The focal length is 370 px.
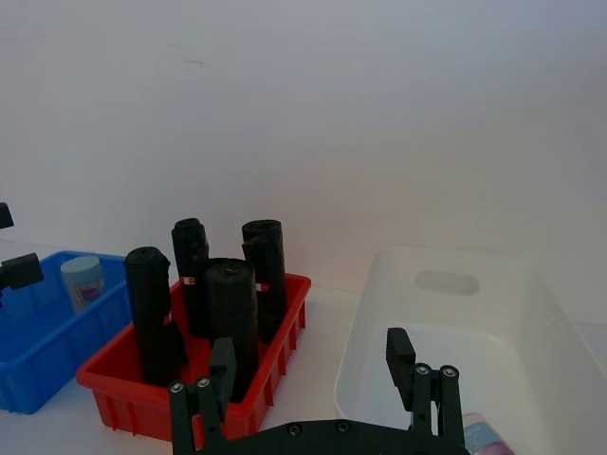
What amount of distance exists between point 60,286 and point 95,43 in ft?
1.267

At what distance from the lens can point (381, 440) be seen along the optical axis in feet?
0.358

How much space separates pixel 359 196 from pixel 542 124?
243 millimetres

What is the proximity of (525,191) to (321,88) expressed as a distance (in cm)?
30.0

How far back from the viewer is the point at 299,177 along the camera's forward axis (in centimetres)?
56.6

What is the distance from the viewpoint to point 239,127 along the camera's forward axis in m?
0.563

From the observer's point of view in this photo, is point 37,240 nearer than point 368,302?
No

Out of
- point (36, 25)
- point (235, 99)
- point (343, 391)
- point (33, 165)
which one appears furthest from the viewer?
point (33, 165)

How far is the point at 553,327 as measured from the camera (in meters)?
0.373

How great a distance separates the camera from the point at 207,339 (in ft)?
1.665

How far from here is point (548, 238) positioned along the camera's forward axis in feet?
1.622

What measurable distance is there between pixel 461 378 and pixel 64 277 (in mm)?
529

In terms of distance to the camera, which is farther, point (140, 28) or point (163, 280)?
point (140, 28)

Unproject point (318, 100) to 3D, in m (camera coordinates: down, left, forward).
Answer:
(-0.176, -0.022, 0.516)

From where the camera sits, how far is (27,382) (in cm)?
37.6

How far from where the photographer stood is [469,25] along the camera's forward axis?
17.03 inches

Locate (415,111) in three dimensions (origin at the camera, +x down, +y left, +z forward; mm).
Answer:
(-152, -148, 484)

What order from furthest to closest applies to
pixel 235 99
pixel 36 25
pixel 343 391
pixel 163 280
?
1. pixel 36 25
2. pixel 235 99
3. pixel 163 280
4. pixel 343 391

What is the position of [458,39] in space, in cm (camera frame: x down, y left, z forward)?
(-22.5, -18.6, 44.1)

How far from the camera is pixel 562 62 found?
419 mm

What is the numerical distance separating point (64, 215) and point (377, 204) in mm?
605

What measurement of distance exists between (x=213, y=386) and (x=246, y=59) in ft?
1.591

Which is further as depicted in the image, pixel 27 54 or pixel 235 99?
pixel 27 54
